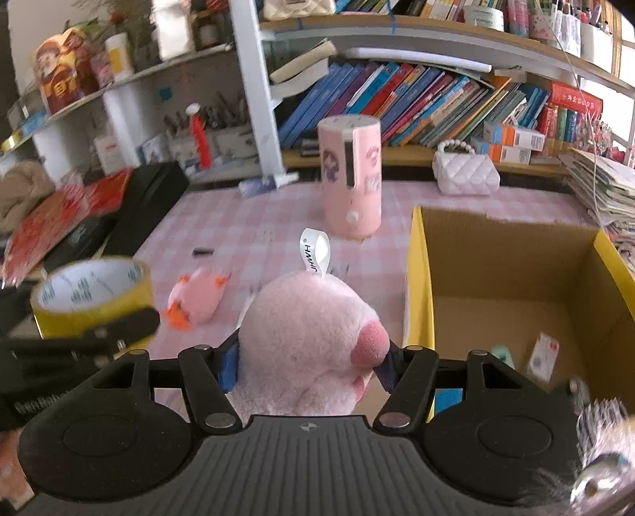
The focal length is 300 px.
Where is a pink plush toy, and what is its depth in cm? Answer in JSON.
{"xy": [310, 337], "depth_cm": 10.2}
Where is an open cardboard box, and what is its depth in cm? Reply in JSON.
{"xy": [511, 278], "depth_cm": 28.0}
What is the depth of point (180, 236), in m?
0.492
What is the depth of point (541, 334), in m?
0.238
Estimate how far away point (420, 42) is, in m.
0.481
